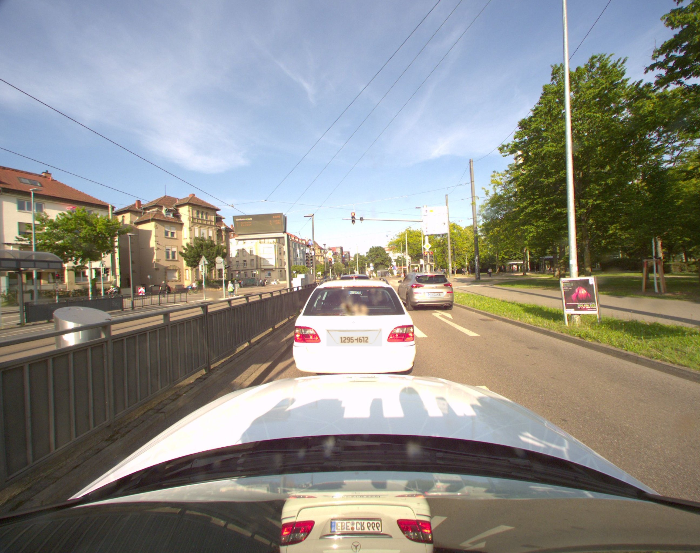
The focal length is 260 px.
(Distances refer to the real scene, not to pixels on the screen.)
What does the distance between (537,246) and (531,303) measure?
29.4ft

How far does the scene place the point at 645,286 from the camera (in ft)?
45.7

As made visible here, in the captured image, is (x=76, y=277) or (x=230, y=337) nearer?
(x=230, y=337)

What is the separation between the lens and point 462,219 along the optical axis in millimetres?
29900

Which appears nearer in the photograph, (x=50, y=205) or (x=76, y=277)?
(x=50, y=205)

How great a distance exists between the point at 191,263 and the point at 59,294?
46.7ft

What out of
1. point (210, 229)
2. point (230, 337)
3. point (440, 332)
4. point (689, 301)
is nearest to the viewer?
point (230, 337)

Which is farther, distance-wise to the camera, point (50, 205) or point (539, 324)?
point (50, 205)

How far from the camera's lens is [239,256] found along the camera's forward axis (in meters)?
77.9

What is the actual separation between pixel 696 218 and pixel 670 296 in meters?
3.35

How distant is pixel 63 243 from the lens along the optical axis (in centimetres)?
2699

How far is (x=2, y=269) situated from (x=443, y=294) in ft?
54.0

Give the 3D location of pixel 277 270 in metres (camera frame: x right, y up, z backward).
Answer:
(-22.74, 1.19, -76.77)

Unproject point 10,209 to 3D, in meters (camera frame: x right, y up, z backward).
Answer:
(-39.86, 7.52, -30.35)

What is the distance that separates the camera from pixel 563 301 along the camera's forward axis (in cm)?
658

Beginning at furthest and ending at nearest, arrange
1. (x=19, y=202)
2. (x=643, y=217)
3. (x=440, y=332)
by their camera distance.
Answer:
(x=19, y=202) → (x=643, y=217) → (x=440, y=332)

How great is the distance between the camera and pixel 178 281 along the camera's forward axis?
154ft

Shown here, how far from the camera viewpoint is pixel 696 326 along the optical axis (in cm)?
552

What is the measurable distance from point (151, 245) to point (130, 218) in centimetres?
661

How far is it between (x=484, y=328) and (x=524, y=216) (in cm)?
1121

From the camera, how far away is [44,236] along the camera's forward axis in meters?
26.6

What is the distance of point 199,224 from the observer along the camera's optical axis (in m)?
48.9

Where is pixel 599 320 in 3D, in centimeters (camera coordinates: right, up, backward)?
(609, -112, -651)
